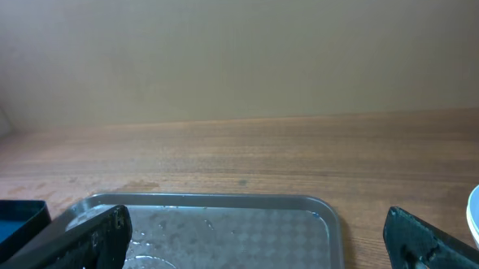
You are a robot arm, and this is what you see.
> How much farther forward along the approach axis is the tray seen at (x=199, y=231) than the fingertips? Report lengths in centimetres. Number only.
17.9
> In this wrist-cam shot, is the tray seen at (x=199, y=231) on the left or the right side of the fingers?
left
